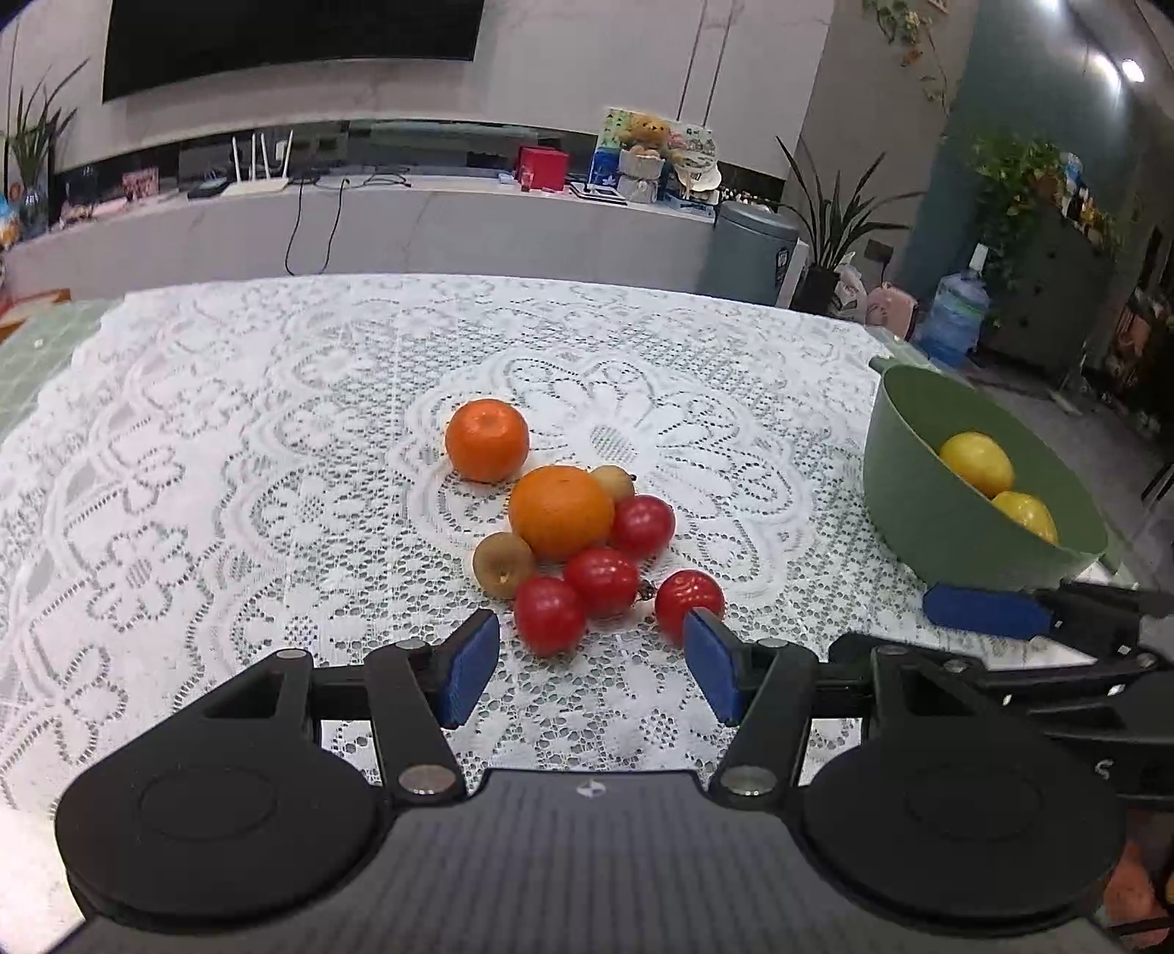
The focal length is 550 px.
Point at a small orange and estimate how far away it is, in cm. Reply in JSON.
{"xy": [486, 435], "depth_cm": 26.9}
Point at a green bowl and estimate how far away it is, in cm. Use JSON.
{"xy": [931, 518], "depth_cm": 25.4}
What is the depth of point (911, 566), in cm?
28.0
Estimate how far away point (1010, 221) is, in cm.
178.6
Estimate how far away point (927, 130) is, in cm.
163.5
